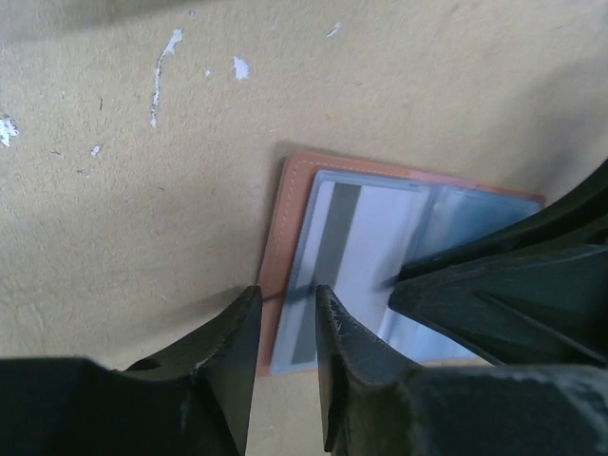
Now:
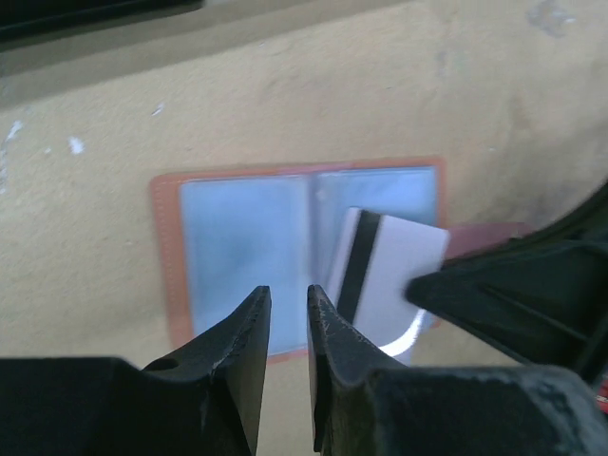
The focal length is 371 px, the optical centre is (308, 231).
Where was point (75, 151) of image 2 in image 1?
[239, 75]
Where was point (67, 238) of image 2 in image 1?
[219, 184]
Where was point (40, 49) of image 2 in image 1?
out of view
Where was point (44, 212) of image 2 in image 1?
[197, 151]
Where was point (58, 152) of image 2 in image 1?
[220, 75]
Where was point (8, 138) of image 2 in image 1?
[165, 51]
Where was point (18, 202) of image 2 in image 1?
[170, 137]
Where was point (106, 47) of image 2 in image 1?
out of view
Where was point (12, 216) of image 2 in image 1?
[162, 154]
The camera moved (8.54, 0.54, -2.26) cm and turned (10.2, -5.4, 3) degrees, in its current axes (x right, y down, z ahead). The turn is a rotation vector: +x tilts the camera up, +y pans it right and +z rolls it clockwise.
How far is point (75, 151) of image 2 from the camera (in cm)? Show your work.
Same point in image 1: (239, 75)
Lens distortion: small
Without the rotation = (239, 75) rotated by (-10.2, 5.4, -3) degrees = (272, 152)
Disparity in x = 272 - 75 = 197 px
Pixels from centre = 272 - 308 = -36 px
Depth = (focal length * move right - pixels from centre * move ahead) / disparity = (371 * 8.54 - (-36) * (-2.26)) / 197 = (3168.34 - 81.36) / 197 = 3086.98 / 197 = 15.7 cm
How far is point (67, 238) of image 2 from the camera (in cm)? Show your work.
Same point in image 1: (219, 184)
Lens distortion: small
Without the rotation = (219, 184) rotated by (-10.2, 5.4, -3) degrees = (255, 254)
Disparity in x = 255 - 67 = 188 px
Pixels from centre = 255 - 308 = -53 px
Depth = (focal length * move right - pixels from centre * move ahead) / disparity = (371 * 8.54 - (-53) * (-2.26)) / 188 = (3168.34 - 119.78) / 188 = 3048.56 / 188 = 16.2 cm
